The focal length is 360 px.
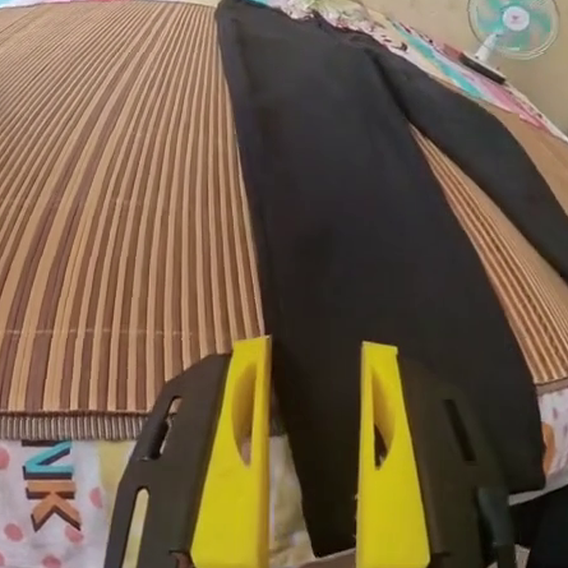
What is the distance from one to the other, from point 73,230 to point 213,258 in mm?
107

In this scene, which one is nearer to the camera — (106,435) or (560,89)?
(106,435)

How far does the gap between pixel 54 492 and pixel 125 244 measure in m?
0.165

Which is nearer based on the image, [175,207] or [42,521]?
[42,521]

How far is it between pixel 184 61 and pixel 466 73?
1.243 m

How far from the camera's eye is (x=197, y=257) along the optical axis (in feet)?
0.833

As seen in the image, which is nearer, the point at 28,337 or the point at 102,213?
the point at 28,337

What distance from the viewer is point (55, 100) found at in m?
0.354

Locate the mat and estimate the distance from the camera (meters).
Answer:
[60,211], 0.249 meters

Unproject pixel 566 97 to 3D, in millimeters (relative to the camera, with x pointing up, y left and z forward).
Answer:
(1312, -1751, 1741)

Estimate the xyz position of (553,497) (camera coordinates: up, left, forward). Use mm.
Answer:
(-295, -392, 363)

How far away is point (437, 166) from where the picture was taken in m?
0.465

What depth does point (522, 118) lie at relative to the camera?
103.0 centimetres

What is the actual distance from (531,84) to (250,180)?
7.699 feet

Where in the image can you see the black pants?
(341,211)

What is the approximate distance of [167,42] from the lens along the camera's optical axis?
0.550m

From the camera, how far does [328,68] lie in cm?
54.0

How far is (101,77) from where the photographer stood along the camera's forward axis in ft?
1.352

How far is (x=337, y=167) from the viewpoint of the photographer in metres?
0.362
